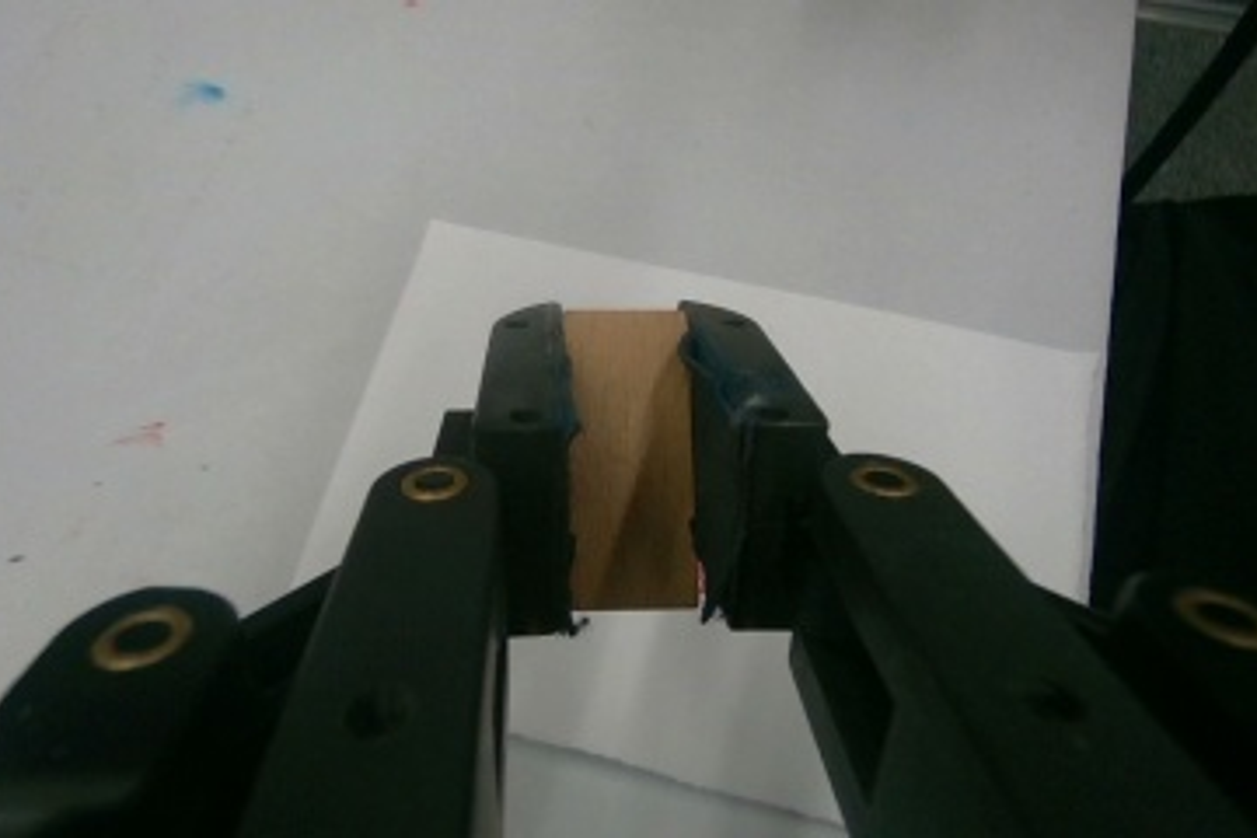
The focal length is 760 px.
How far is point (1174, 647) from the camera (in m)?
0.060
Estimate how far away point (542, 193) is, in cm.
18.1
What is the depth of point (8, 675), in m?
0.151
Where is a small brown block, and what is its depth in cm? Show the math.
Position in the image: (633, 459)
Edges: (628, 311), (636, 608)
Size in the image = sqrt((636 - 628)^2 + (608 - 311)^2) = 297 px
True size ≈ 4.2 cm
Distance = focal length * true size / size in the image = 760 * 4.2 / 297 = 10.7 cm
